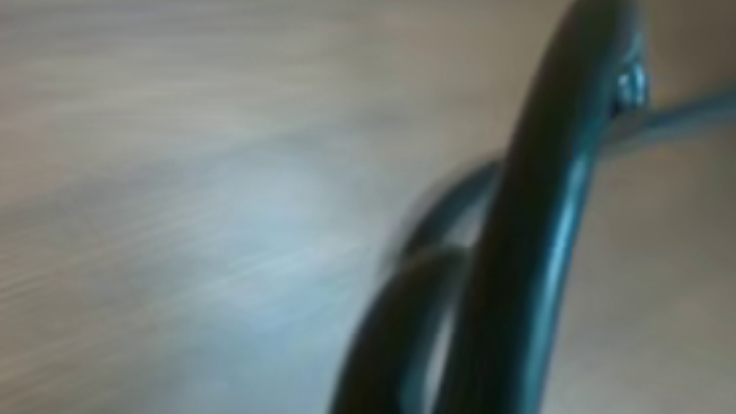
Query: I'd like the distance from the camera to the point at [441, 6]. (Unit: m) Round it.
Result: 0.43 m.
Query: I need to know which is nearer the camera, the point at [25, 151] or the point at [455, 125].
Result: The point at [25, 151].
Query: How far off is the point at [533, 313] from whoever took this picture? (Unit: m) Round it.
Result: 0.07 m.
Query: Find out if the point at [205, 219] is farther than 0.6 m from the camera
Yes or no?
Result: No.
